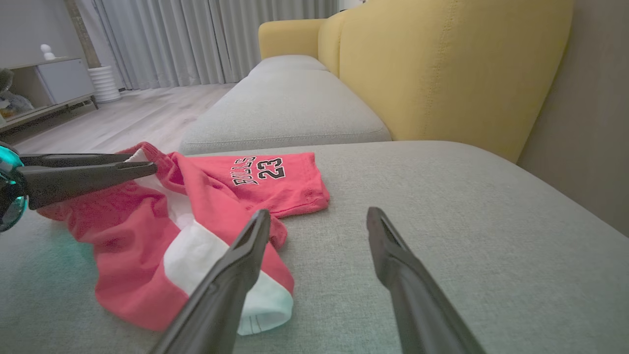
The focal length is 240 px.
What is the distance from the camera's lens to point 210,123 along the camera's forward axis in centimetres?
63.2

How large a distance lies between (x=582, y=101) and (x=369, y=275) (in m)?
0.634

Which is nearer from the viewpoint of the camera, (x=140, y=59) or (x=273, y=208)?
(x=273, y=208)

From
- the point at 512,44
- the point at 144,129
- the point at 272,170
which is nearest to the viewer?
the point at 272,170

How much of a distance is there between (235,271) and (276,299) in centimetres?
8.1

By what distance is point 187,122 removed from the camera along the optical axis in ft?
6.074

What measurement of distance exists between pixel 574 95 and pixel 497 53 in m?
0.202

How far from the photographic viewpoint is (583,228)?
238 millimetres

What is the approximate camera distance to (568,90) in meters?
0.489

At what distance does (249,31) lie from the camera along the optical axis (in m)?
3.040

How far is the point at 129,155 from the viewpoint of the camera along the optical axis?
224 millimetres

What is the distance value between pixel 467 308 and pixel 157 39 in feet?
13.414

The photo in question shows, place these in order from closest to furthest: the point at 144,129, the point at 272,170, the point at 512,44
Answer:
the point at 272,170 → the point at 512,44 → the point at 144,129

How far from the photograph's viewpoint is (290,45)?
245.6 cm

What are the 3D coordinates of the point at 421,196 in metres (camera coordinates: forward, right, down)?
(0.280, 0.124, 0.000)

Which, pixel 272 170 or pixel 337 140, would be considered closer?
pixel 272 170

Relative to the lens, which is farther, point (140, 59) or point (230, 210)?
point (140, 59)

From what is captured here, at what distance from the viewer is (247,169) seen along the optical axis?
293 millimetres

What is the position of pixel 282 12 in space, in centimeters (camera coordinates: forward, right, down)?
(297.2, -40.7, -230.2)

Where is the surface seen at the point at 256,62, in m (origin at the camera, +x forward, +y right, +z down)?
(3.224, -0.787, -1.800)

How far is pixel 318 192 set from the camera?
0.251m

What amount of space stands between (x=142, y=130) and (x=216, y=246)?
206.6 cm

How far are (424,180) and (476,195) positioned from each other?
0.196 feet
